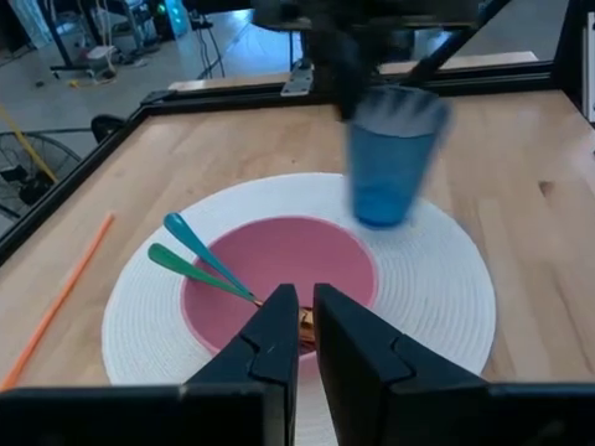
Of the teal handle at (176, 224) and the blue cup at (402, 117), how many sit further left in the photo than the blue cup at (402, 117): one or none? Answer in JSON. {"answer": "one"}
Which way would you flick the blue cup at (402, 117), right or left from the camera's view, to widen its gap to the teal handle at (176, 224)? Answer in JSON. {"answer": "right"}
